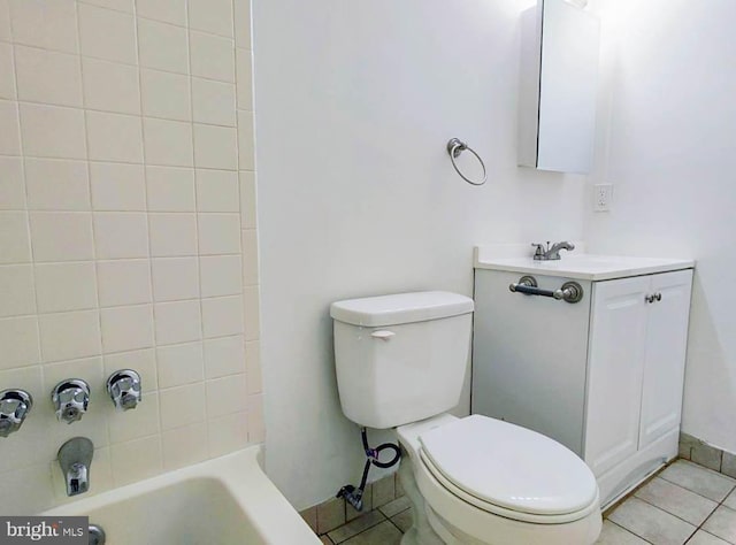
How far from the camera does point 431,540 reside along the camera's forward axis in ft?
4.17

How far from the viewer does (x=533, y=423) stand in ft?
5.17

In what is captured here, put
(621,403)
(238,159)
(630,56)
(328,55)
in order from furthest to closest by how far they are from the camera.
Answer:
(630,56) > (621,403) > (328,55) > (238,159)

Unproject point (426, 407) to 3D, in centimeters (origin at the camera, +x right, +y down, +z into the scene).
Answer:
(18, 42, 137)

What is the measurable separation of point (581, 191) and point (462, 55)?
926mm

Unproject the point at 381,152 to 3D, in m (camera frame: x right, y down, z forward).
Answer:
(0.04, -0.40, 1.46)

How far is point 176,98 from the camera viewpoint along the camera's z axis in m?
0.92

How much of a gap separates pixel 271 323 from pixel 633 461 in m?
1.41

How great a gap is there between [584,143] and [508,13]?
64cm

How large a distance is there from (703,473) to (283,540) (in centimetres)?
182

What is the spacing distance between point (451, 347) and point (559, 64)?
4.16 ft

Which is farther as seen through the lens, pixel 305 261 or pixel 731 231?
pixel 731 231

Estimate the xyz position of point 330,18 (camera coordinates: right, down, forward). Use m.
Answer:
(-0.11, -0.75, 1.31)

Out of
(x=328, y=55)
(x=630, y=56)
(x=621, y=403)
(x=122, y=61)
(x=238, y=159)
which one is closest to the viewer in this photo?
(x=122, y=61)

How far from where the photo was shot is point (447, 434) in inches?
47.2

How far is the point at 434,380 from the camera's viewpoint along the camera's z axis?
1367 millimetres

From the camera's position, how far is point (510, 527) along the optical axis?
93 centimetres

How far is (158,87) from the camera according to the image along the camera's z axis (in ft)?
2.96

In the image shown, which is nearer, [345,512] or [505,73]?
[345,512]

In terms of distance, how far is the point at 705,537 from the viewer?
1411 mm

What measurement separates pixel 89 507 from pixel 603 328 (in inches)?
56.8

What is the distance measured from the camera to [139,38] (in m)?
0.87
